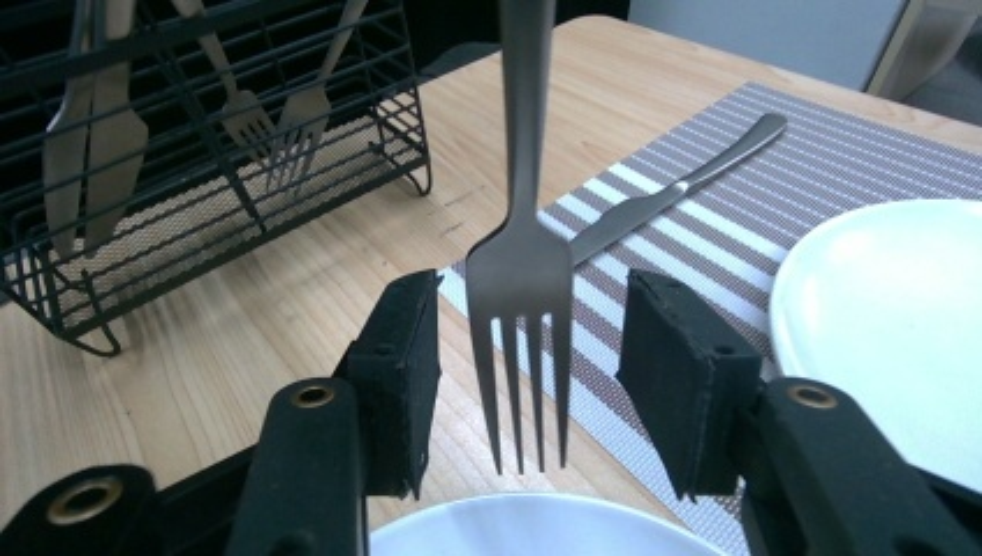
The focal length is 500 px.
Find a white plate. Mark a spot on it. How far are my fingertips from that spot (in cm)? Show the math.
Where the fingertips would meet: pixel (529, 306), depth ≈ 11.2 cm
White plate: pixel (503, 524), depth ≈ 16.1 cm
Forward = object depth − fingertip depth = 16.1 − 11.2 = 4.9 cm
Right of the fingertips ≈ -0.4 cm
Down from the fingertips ≈ 7.3 cm
Straight-line distance = √(forward² + right² + down²) = √(4.9² + (-0.4)² + 7.3²) = 8.8 cm
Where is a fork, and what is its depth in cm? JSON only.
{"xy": [519, 260], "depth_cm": 8.6}
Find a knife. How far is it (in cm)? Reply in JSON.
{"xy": [640, 209], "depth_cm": 28.3}
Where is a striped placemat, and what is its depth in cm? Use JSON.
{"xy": [844, 165], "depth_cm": 30.0}
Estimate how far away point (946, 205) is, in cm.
24.5
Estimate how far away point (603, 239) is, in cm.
26.9
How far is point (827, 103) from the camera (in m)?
0.35
